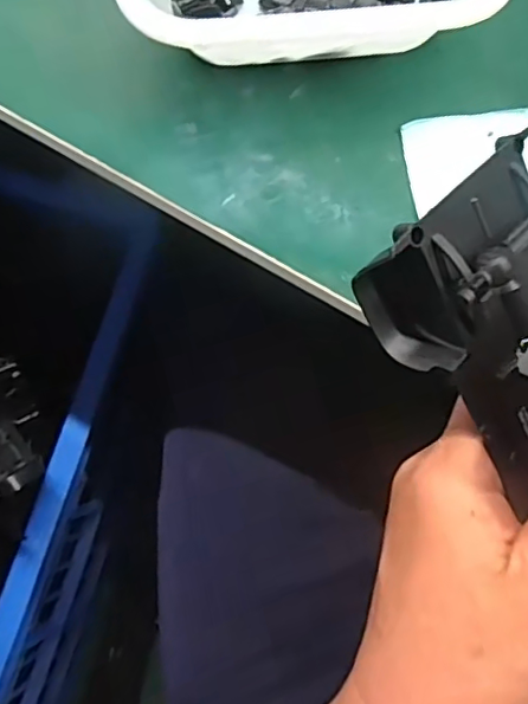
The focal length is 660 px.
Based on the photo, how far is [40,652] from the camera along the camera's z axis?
77.3 centimetres

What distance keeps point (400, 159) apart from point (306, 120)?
0.053 m

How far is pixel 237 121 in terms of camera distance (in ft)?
1.087

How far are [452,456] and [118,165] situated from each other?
220 millimetres

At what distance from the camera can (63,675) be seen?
0.882 meters

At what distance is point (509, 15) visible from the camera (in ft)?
1.061

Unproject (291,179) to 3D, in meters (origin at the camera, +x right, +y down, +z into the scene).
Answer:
(0.014, -0.088, 0.325)

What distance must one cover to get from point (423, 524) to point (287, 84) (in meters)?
0.232

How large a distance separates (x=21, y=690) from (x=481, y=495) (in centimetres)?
69.2

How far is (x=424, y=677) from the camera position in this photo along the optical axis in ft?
0.650

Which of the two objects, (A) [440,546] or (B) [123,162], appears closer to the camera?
(A) [440,546]

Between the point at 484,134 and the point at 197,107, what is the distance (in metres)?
0.151

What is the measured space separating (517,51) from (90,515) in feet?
2.144

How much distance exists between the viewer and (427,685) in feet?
0.650

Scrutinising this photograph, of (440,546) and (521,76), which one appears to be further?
(521,76)

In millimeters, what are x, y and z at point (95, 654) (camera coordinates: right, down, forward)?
(-226, 403, 990)

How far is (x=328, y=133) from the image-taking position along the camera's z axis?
328mm

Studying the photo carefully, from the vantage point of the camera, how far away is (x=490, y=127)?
12.85 inches

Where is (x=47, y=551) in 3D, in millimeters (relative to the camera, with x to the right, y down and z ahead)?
(-184, 167, 615)

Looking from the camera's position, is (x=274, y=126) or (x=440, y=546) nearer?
(x=440, y=546)

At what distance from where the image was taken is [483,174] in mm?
190
